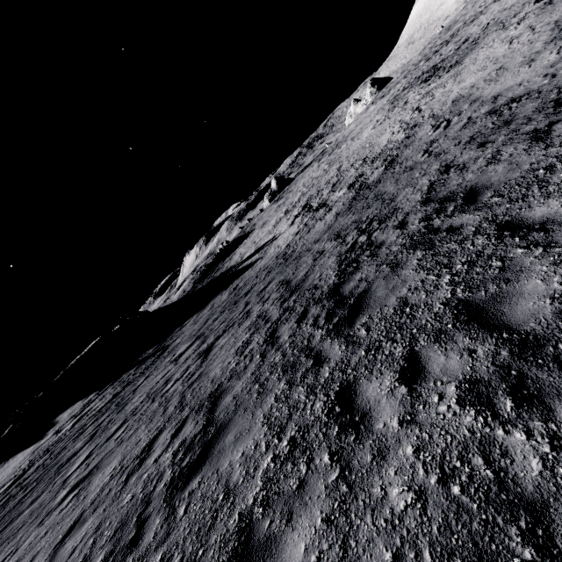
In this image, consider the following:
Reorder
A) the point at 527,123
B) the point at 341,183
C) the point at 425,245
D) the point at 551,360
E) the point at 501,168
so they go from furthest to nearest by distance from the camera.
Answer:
the point at 341,183
the point at 527,123
the point at 501,168
the point at 425,245
the point at 551,360

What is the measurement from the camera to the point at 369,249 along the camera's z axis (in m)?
8.60

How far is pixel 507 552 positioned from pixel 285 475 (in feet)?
7.89

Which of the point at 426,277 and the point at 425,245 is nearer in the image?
the point at 426,277

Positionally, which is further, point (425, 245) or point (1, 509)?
point (1, 509)

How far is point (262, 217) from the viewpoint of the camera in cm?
6894

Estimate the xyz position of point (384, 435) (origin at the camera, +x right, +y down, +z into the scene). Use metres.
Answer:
(1.19, 1.78, 3.25)

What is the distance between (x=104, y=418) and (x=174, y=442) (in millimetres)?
8926

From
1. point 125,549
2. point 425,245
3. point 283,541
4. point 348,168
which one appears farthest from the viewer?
point 348,168

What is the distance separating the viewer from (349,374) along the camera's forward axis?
14.8ft

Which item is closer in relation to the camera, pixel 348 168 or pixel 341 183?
pixel 341 183

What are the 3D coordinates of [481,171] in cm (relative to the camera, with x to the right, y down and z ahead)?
(543, -296, 761)

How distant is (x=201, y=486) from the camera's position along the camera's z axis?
15.1 feet

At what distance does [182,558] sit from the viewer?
3678 mm

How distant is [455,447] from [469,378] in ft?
2.70

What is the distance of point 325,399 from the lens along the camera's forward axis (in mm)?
4383

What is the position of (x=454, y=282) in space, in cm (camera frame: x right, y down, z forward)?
(289, 2, 469)

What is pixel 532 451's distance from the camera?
2.28m

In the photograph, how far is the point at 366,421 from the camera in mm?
3555

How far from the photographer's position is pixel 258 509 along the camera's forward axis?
3.53 metres

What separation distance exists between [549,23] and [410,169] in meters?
11.1

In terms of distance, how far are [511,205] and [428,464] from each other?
5.18 m

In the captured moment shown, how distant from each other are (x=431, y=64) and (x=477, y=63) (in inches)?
1069
